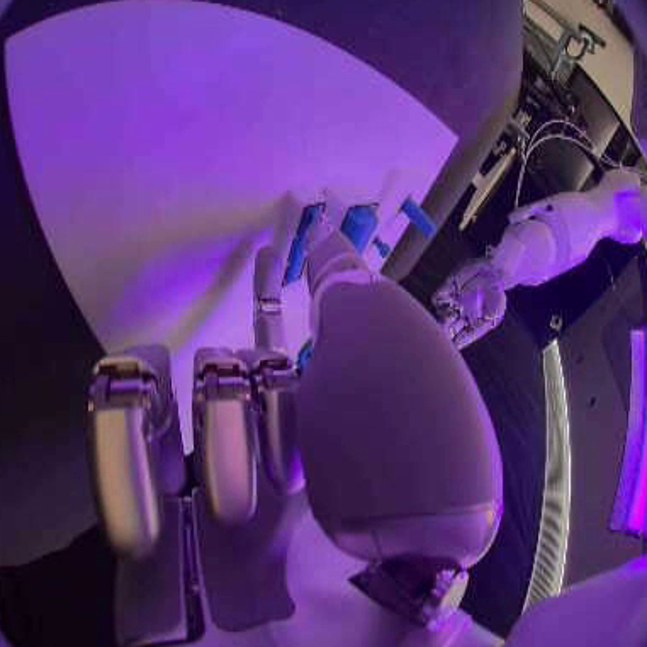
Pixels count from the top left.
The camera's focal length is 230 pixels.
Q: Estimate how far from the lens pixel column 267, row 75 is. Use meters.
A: 0.070 meters
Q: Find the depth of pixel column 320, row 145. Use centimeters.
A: 11.6 centimeters
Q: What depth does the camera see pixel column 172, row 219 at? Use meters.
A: 0.083 meters
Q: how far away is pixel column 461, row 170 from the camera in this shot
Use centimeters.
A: 39.3 centimeters
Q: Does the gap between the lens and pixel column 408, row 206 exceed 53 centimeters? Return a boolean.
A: false
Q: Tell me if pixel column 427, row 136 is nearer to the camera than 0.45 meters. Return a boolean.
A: true
